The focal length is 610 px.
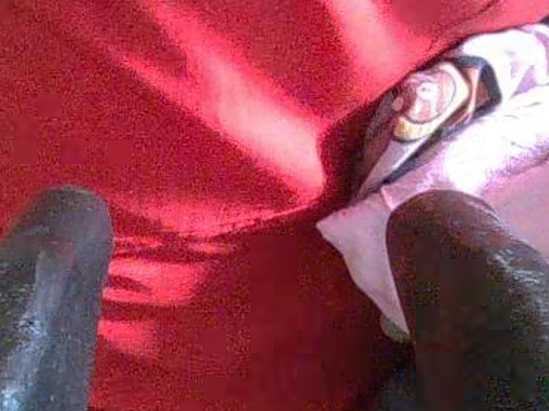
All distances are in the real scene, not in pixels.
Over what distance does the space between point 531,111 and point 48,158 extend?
0.315 meters

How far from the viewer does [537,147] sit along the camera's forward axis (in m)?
0.403

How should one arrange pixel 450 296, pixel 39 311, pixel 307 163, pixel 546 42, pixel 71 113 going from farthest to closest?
pixel 546 42 > pixel 307 163 > pixel 71 113 > pixel 450 296 > pixel 39 311

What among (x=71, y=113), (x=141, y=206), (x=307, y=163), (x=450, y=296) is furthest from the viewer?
(x=307, y=163)

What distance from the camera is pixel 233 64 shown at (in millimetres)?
236

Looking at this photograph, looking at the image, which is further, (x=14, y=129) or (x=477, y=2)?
(x=477, y=2)

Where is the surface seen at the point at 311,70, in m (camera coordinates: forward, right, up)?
(0.278, 0.016, 0.063)

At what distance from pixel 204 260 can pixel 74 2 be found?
24.6 cm

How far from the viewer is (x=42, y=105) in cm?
22.3

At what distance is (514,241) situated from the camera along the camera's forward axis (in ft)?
0.272

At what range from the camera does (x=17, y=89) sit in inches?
8.45

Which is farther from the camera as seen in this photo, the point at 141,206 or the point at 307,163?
the point at 307,163

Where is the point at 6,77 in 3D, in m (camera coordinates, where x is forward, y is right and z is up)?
(0.209, -0.099, 0.047)

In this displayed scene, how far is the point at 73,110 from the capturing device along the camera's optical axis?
22.9 cm

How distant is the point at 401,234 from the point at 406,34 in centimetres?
22.9

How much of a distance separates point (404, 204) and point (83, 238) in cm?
5.3

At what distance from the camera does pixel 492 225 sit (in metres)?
0.088

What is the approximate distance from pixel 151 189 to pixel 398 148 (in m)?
0.166

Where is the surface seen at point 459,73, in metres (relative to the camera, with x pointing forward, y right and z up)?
(0.382, 0.113, 0.082)

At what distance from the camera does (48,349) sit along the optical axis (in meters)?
0.063

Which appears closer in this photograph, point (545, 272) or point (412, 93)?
point (545, 272)

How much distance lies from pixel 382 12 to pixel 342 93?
0.067 m

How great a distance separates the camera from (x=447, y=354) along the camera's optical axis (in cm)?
8.8
